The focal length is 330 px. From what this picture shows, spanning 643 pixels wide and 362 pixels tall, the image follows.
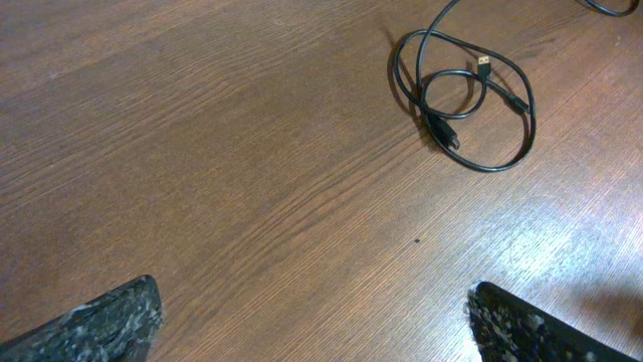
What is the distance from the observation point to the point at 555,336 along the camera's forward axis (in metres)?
0.07

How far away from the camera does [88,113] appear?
0.31 m

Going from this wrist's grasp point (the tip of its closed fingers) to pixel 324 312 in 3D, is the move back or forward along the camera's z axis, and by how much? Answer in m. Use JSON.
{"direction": "forward", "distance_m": 0.190}

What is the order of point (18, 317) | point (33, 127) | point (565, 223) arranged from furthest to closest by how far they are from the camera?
point (565, 223) > point (33, 127) > point (18, 317)

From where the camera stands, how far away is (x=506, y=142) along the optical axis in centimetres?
38.8

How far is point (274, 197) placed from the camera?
314 millimetres

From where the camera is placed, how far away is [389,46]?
41.0 cm

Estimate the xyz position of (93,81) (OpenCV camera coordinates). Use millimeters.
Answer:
(-229, -101, 325)

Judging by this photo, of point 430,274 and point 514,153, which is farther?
point 514,153

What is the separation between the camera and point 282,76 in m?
0.37

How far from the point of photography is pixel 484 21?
459 millimetres

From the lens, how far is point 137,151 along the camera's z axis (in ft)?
1.01

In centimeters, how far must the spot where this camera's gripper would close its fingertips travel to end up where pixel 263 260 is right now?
20.7

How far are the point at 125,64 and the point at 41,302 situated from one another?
0.763 feet

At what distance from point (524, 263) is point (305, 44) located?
34.2 cm

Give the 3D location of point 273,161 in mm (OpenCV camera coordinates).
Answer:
(-48, -21, 328)

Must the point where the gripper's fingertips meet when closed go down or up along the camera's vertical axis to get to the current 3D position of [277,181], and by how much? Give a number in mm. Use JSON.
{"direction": "up", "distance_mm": 34}

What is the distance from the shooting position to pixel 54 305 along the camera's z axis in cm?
25.3

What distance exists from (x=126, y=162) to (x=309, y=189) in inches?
6.84

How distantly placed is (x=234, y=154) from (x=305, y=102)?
0.10m

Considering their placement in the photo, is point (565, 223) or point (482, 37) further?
point (482, 37)

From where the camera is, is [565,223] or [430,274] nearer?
[430,274]

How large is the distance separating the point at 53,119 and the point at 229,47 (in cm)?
18.6

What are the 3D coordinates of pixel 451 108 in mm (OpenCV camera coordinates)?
(156, -89, 391)

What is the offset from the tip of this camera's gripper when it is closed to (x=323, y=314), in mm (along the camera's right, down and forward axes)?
(2, 82, 189)

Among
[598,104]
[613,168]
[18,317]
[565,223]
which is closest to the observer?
[18,317]

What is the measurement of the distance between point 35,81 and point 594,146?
63.4 cm
